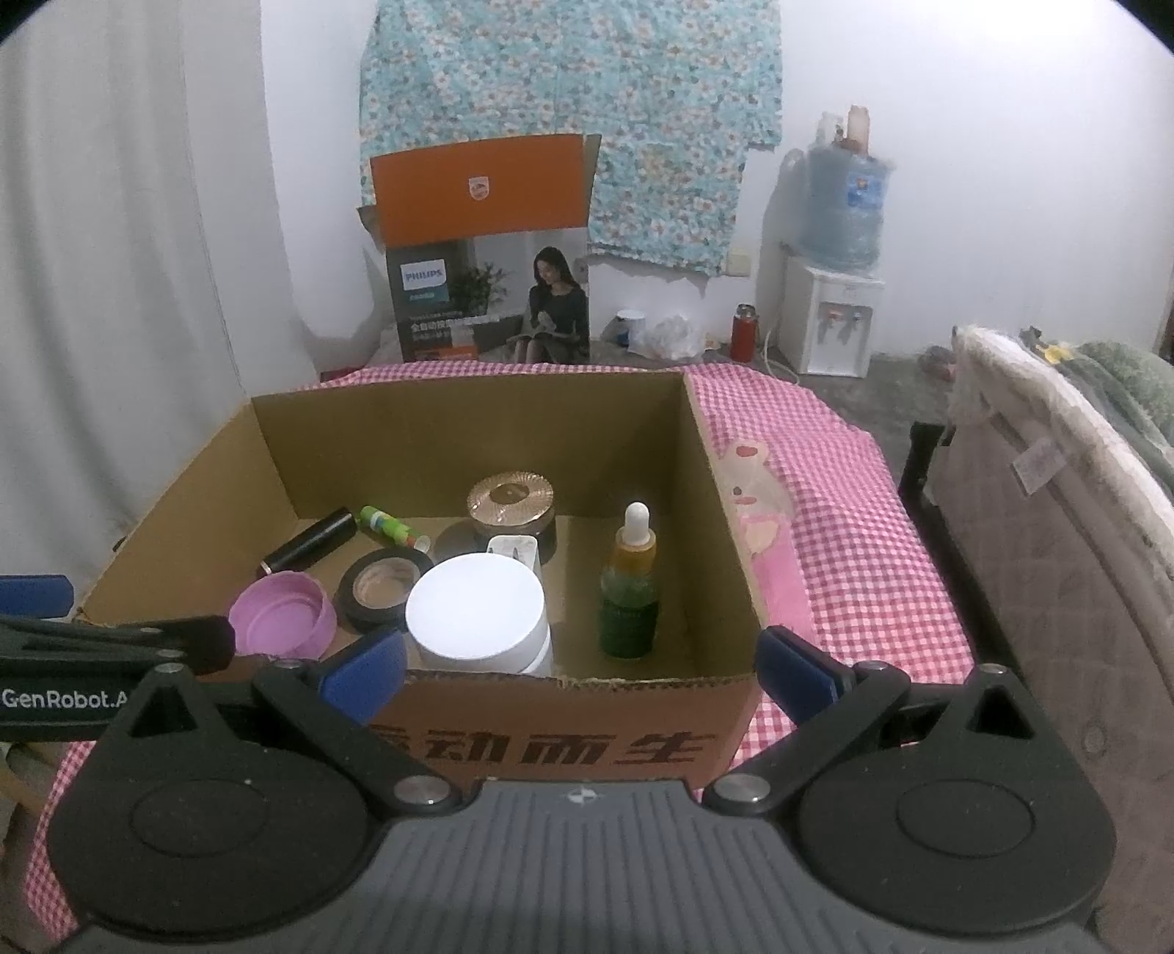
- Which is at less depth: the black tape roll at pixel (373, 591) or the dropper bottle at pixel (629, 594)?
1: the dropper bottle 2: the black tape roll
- 1
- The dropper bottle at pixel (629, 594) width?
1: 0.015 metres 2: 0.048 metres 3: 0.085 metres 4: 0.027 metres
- 4
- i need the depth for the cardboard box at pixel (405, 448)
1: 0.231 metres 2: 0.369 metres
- 2
